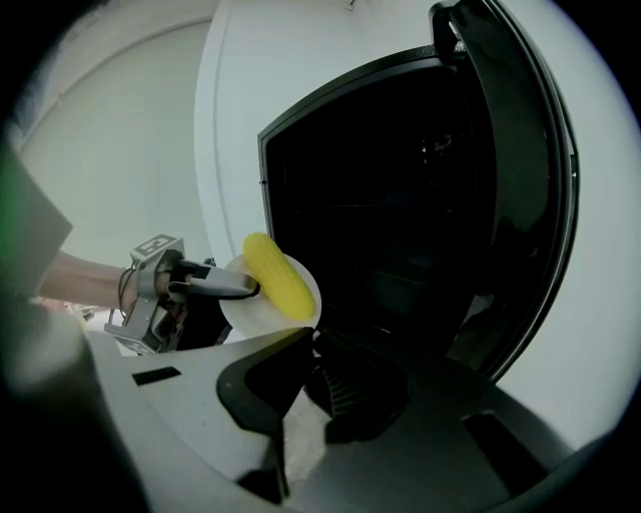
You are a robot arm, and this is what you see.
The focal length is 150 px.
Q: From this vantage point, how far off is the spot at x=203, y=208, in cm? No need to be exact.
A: Around 59cm
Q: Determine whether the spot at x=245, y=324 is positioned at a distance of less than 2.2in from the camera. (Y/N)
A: N
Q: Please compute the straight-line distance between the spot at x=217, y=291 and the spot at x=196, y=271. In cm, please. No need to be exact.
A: Around 4cm
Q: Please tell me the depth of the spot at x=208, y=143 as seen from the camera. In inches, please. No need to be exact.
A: Around 20in
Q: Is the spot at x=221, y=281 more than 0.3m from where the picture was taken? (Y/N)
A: N
